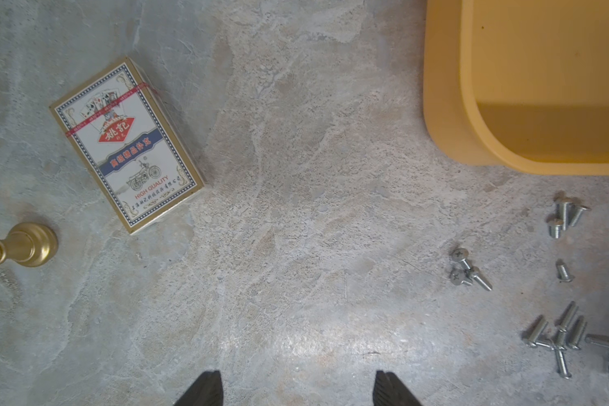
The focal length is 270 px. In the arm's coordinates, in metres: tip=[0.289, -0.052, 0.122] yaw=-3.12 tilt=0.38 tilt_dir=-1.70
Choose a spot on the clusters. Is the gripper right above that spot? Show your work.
Clusters: at (556, 338)
Spot straight below the gripper: (293, 281)
Offset right in the picture ≈ 0.208 m
Offset up in the picture ≈ -0.047 m
Picture right, in the arm's axes = (cos(yaw), sin(yaw)) = (cos(-3.12), sin(-3.12)) = (-1.000, -0.022)
Picture up, in the arm's axes = (-sin(yaw), cos(yaw)) = (0.022, -1.000)
Move = offset right × picture right + offset up × picture up = 0.208 × (-1.000, -0.022) + (-0.047) × (0.022, -1.000) = (-0.209, 0.042) m
New position = tip + move = (0.289, -0.052) + (-0.209, 0.042) = (0.080, -0.010) m
Distance to move = √((-0.209)² + 0.042²) = 0.213 m
Lined up (within 0.02 m)? 0.213 ≥ 0.02, so no
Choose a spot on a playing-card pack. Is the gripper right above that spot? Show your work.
Playing-card pack: at (126, 144)
Spot straight below the gripper: (293, 281)
Offset right in the picture ≈ -0.104 m
Offset up in the picture ≈ 0.088 m
Picture right, in the arm's axes = (cos(yaw), sin(yaw)) = (cos(-3.12), sin(-3.12)) = (-1.000, -0.022)
Picture up, in the arm's axes = (-sin(yaw), cos(yaw)) = (0.022, -1.000)
Move = offset right × picture right + offset up × picture up = -0.104 × (-1.000, -0.022) + 0.088 × (0.022, -1.000) = (0.106, -0.086) m
New position = tip + move = (0.289, -0.052) + (0.106, -0.086) = (0.395, -0.138) m
Distance to move = √(0.106² + (-0.086)²) = 0.136 m
Lined up (within 0.02 m)? 0.136 ≥ 0.02, so no
